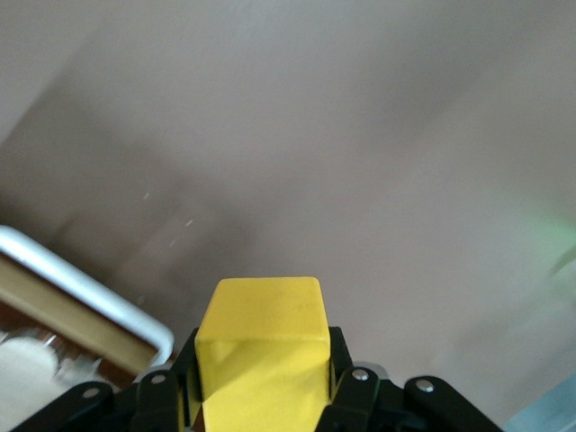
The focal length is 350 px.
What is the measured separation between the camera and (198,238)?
1.343 feet

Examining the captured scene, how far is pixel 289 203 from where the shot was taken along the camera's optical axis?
40.7cm

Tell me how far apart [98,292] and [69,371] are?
56 millimetres

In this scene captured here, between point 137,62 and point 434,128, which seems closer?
point 137,62

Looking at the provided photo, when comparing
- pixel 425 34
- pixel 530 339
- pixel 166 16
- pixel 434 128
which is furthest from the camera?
pixel 530 339

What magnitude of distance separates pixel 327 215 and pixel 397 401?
31.7 cm

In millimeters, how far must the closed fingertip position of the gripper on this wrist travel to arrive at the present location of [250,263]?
268

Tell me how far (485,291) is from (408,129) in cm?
26.6

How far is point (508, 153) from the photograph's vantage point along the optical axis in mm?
415

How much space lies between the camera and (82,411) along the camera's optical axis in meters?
0.10

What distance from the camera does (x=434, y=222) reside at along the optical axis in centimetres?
43.8

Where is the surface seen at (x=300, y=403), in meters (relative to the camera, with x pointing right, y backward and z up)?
(0.004, -0.131, -0.071)

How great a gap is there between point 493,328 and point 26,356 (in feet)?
1.85

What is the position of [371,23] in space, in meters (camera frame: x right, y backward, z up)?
(0.082, -0.348, 0.195)

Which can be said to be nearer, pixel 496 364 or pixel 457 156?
pixel 457 156

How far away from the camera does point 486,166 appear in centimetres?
41.8

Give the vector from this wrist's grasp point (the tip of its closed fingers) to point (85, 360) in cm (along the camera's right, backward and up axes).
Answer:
(-13.6, -8.5, -4.3)

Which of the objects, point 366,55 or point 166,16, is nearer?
point 166,16

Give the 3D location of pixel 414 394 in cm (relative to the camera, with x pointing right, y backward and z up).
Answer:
(3.7, -10.2, -5.2)

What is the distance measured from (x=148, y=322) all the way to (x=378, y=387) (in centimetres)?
22.3

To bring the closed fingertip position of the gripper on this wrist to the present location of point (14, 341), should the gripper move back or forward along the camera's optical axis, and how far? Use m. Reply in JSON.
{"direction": "forward", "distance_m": 0.069}

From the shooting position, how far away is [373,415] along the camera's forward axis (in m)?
0.10

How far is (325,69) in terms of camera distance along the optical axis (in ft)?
1.18

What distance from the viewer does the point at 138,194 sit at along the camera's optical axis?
1.257ft

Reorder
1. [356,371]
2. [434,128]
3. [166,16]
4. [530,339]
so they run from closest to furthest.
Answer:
[356,371] < [166,16] < [434,128] < [530,339]

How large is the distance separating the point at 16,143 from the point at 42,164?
0.03 meters

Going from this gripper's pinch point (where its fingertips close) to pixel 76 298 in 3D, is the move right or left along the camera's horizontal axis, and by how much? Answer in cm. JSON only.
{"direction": "left", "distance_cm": 16.3}
